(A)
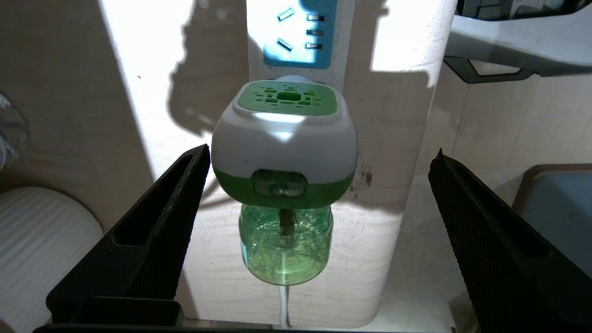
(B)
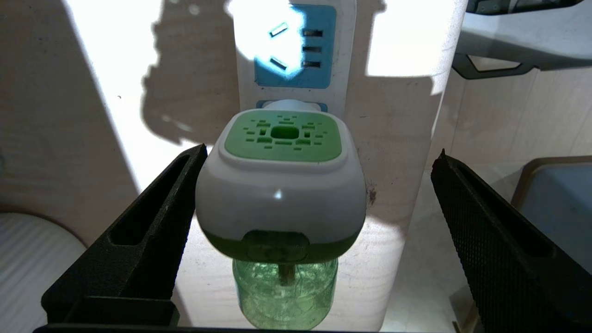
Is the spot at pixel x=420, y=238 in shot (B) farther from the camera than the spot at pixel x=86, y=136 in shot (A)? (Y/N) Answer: Y.
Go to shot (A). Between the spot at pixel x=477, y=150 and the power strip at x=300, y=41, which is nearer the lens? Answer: The power strip at x=300, y=41.
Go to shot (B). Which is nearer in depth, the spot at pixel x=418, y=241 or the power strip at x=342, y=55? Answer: The power strip at x=342, y=55.
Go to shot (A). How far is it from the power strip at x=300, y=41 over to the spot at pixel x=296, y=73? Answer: 1.6 cm.
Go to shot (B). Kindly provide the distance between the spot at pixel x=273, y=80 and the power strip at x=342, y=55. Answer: 3.2 cm.
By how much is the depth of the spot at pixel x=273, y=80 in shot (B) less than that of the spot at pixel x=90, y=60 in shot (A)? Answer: 5.3 cm.
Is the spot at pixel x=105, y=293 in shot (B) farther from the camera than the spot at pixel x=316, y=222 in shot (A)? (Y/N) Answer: N.
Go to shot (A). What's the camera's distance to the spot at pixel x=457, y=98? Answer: 92.3 cm.
